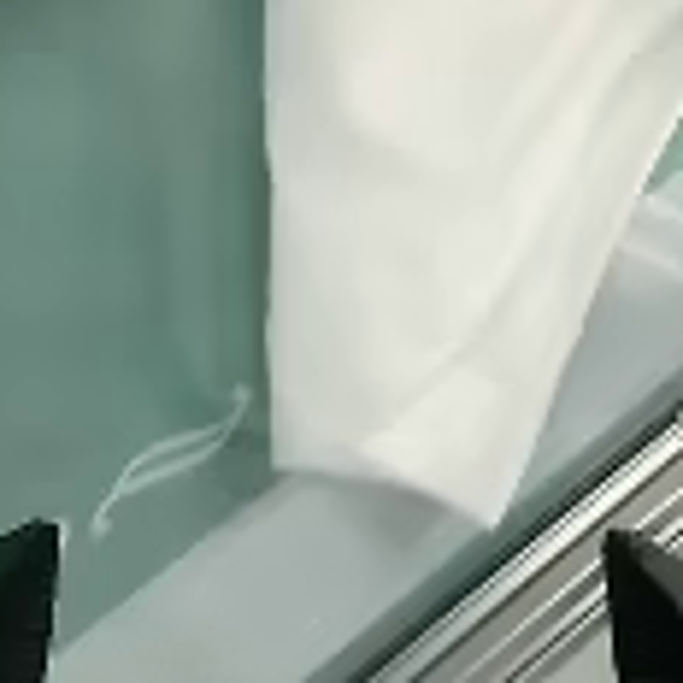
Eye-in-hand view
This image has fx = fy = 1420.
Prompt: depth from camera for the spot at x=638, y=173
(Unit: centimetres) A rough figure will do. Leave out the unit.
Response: 26

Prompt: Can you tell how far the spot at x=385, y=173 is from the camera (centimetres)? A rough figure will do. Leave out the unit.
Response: 22

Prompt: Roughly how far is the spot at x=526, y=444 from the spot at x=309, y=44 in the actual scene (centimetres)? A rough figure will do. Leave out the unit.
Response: 10

